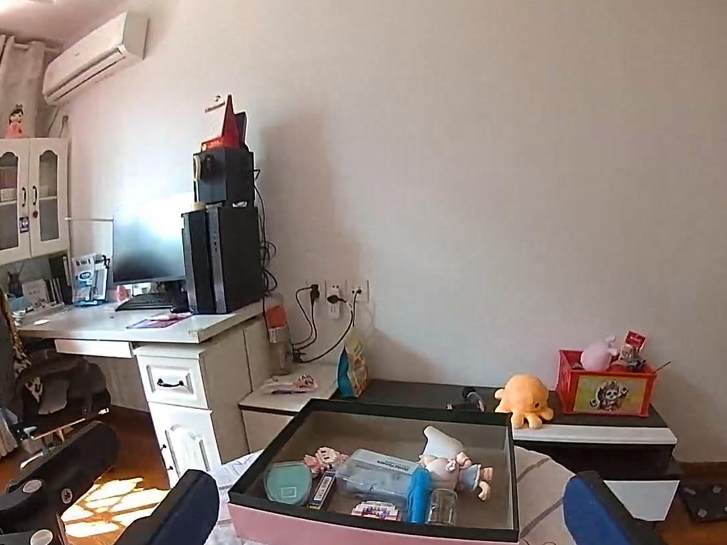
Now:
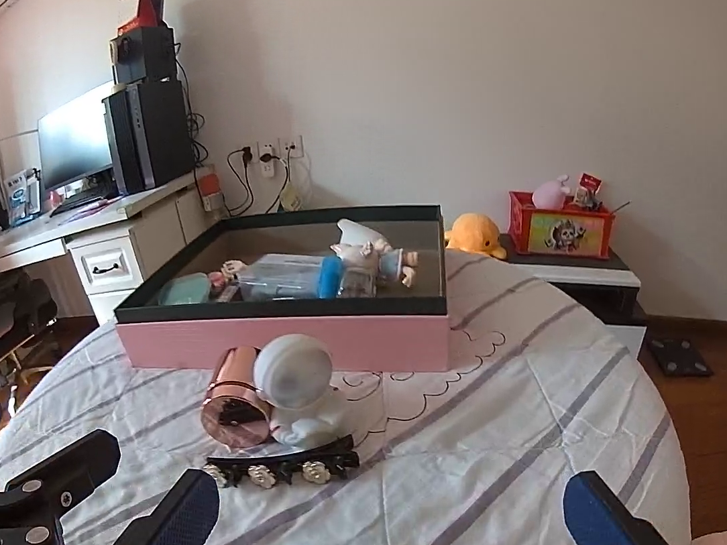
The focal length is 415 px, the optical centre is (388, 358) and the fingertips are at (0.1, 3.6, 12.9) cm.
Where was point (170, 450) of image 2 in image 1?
out of view
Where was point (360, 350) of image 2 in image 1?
out of view
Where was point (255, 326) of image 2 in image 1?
[362, 536]
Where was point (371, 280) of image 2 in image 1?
[454, 491]
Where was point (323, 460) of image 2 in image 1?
out of view
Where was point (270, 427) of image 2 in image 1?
out of view
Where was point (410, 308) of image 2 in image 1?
[490, 536]
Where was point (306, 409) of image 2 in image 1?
out of view
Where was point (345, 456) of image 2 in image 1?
out of view
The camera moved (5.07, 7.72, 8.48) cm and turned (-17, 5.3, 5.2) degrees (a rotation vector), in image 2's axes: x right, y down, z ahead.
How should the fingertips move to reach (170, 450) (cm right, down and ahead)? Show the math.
Match in image 1: out of view, so can't triangulate
Estimated depth ~ 24.5 cm
Right of the camera ~ -14.6 cm
Down from the camera ~ 6.2 cm
From the fingertips = (right, down, depth) - fingertips = (-14.6, 6.2, 24.5) - (0.1, 3.6, 12.9) = (-14.7, 2.6, 11.6) cm
Would closing now pinch that exact spot? no
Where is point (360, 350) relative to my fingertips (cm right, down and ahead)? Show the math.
Match in image 1: out of view, so can't triangulate
Estimated depth ~ 29.7 cm
Right of the camera = (x - centre x) * depth / focal length = (360 - 388) * 29.7 / 415 = -2.0 cm
Down from the camera = (y - centre y) * depth / focal length = (350 - 358) * 29.7 / 415 = -0.6 cm
From the fingertips = (right, down, depth) - fingertips = (-2.0, -0.6, 29.7) - (0.1, 3.6, 12.9) = (-2.1, -4.2, 16.8) cm
Would closing now pinch that exact spot? no
